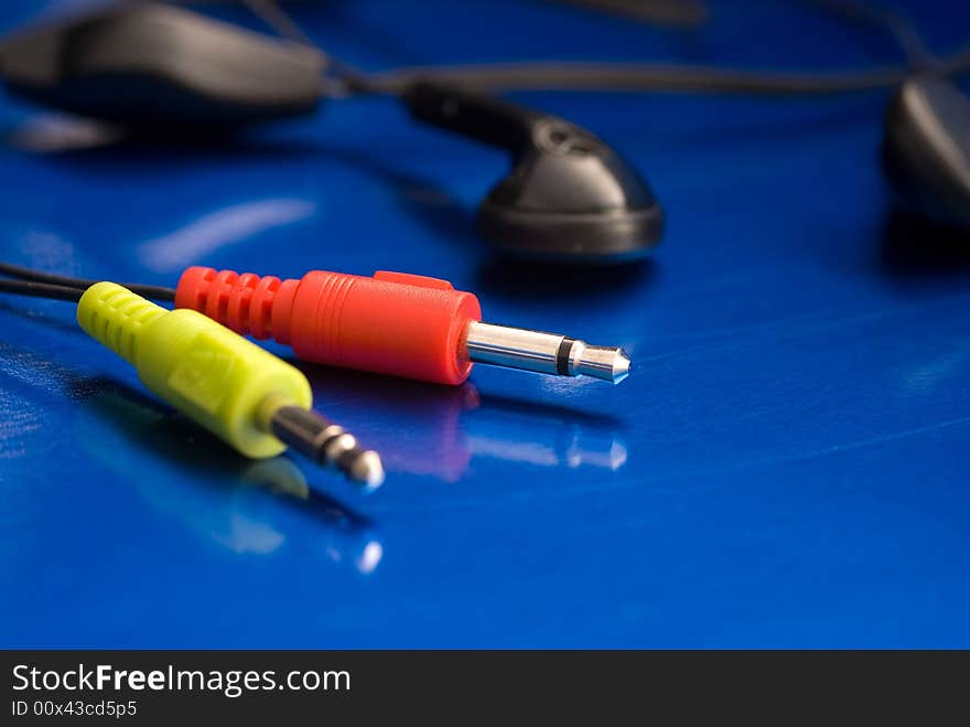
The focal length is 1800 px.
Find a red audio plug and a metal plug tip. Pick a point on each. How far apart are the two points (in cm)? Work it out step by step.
Red audio plug: at (387, 327), depth ≈ 15.9 cm
Metal plug tip: at (326, 445), depth ≈ 14.1 cm
Gap across the image ≈ 1.0 cm
Depth gap = 15.9 - 14.1 = 1.8 cm
Distance = √(gap across the image² + depth gap²) = √(1.0² + 1.8²) = 2.1 cm
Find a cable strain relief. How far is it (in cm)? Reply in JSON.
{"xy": [232, 299], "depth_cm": 16.5}
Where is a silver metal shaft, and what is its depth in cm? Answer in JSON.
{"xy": [543, 352], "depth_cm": 15.9}
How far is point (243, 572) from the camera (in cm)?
14.0
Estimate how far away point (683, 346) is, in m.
0.176
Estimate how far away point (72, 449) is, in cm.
15.4
